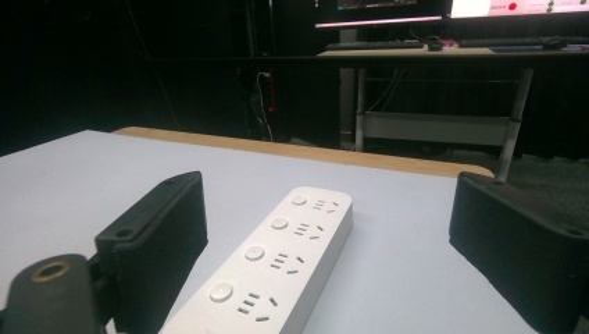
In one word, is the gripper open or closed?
Open
Depth estimate for the spot at pixel [239, 219], please. Measure in metres. Answer in a sentence.
From the viewpoint of this photo, the spot at pixel [239, 219] is 0.34 meters away.
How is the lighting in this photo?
The tabletop is well lit, while the background is very dark.
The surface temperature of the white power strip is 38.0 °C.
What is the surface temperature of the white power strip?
38.0 °C
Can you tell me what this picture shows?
A white power strip lies on a pale tabletop between two black gripper fingers, with a desk and lit screens in the dark background.
